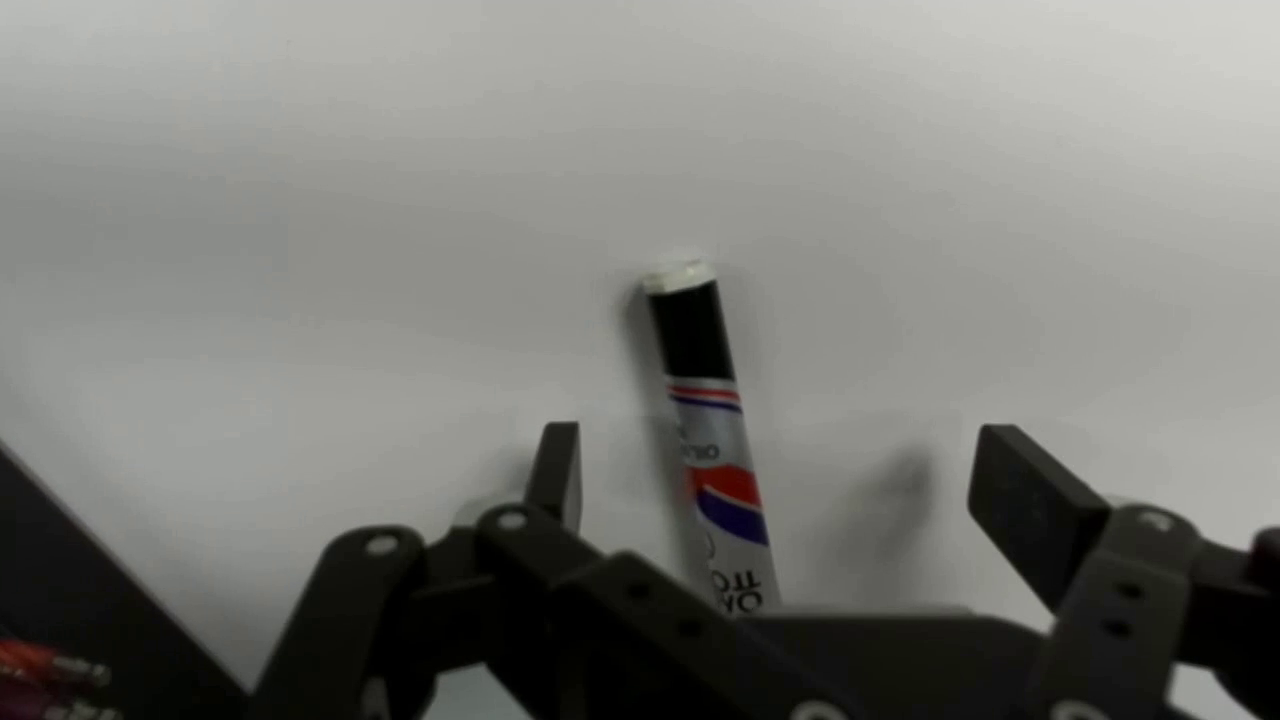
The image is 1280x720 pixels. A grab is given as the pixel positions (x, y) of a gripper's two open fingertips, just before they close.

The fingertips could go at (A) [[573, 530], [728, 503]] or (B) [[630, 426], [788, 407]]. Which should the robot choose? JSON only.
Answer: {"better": "B", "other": "finger_hits_object"}

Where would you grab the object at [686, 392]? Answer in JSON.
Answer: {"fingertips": [[633, 457], [793, 423]]}

